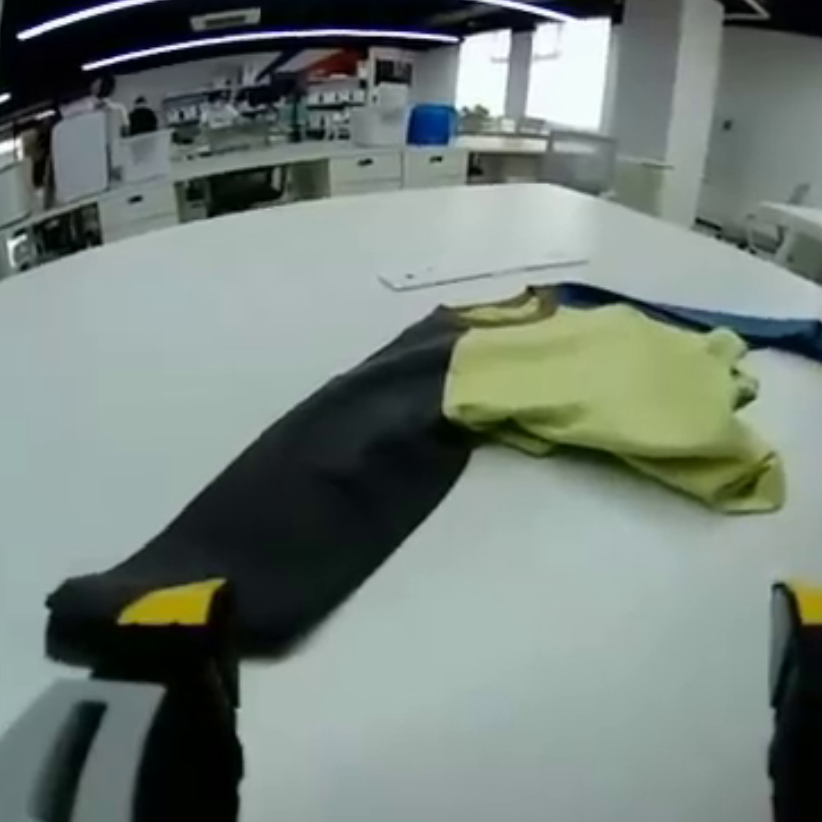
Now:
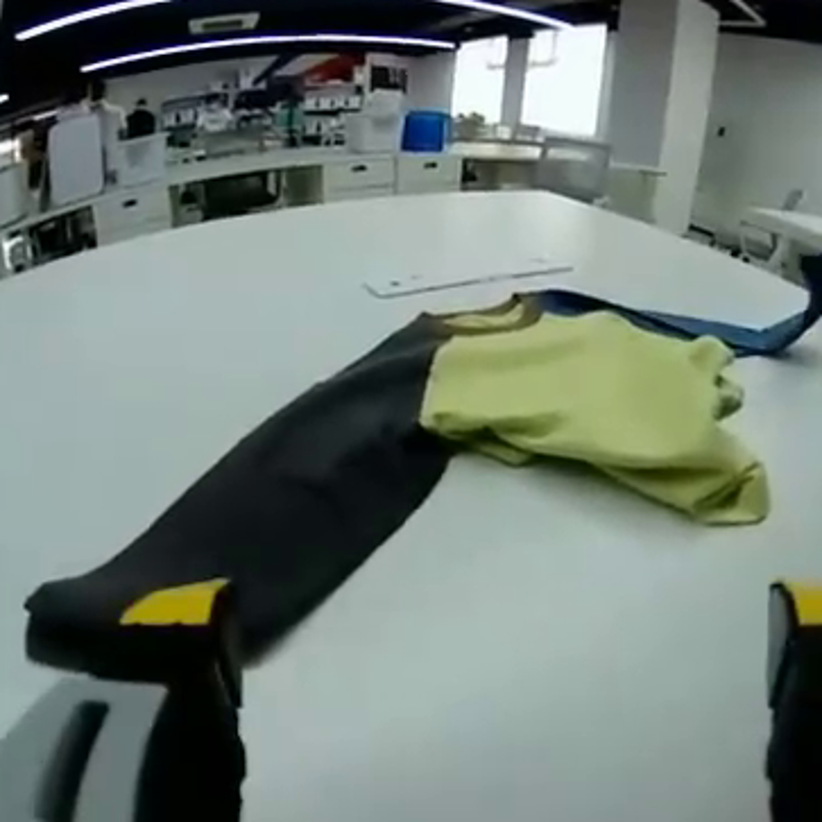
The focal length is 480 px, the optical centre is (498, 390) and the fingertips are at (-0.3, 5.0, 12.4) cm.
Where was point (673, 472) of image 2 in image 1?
[693, 461]
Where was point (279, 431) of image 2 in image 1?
[303, 423]
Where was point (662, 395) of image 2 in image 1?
[680, 386]
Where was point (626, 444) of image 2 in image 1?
[646, 434]
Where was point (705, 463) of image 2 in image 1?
[724, 452]
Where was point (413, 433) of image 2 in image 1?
[437, 424]
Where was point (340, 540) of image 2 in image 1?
[366, 531]
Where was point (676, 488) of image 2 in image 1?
[696, 477]
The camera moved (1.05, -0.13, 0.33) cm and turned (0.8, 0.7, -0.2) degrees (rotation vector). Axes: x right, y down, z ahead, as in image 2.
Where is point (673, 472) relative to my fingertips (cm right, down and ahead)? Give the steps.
In image 1: (693, 461)
Lens distortion: too large to triangulate
Depth: about 27.4 cm
Right of the camera: about 10.6 cm
Down from the camera: about 4.9 cm
From the fingertips = (right, down, depth) - fingertips = (10.6, 4.9, 27.4) - (-0.3, 5.0, 12.4) = (10.9, -0.1, 15.0) cm
Would closing now pinch that exact spot? no
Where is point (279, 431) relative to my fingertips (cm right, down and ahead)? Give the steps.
In image 1: (303, 423)
Lens distortion: too large to triangulate
Depth: about 30.0 cm
Right of the camera: about -14.9 cm
Down from the camera: about 2.7 cm
From the fingertips = (right, down, depth) - fingertips = (-14.9, 2.7, 30.0) - (-0.3, 5.0, 12.4) = (-14.6, -2.3, 17.6) cm
Would closing now pinch that exact spot? no
